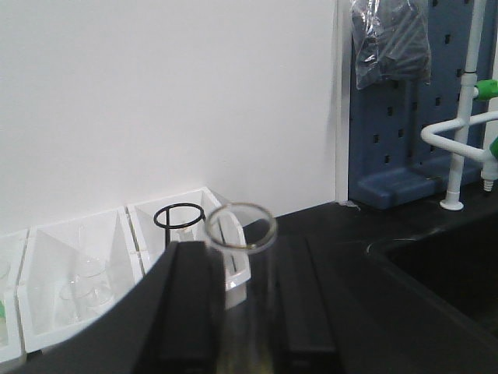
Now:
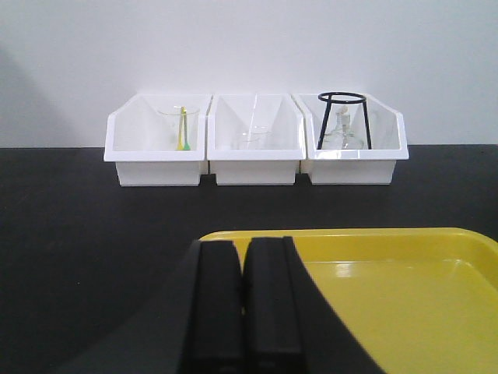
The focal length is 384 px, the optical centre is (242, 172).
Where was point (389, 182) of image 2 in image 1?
[245, 298]
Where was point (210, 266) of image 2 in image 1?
on the gripper
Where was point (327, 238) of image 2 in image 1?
out of view
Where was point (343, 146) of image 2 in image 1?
hidden
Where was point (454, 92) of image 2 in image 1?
[286, 169]
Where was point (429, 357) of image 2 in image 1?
out of view
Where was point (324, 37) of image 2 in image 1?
[149, 143]
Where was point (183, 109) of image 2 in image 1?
out of view
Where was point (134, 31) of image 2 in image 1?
out of view
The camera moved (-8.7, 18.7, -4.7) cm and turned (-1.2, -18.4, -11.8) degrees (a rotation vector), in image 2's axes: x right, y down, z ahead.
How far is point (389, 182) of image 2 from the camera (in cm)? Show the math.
In image 1: (245, 298)
Lens distortion: small
Corrected for the turn = (245, 298) rotated by (1.2, 18.4, 11.8) degrees = (345, 305)
Parallax in y = 305 - 182 = 123 px
Pixels from centre = 305 - 172 = 133 px
Depth = (focal length * move down - pixels from centre * move ahead) / parallax = (384 * 18.7 - 133 * (-4.7)) / 123 = (7180.8 - (-625.1)) / 123 = 7805.9 / 123 = 63.5 cm
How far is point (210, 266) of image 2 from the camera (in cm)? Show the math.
In image 1: it moves with the camera, so can't triangulate
Depth by eye ≈ 10.1 cm
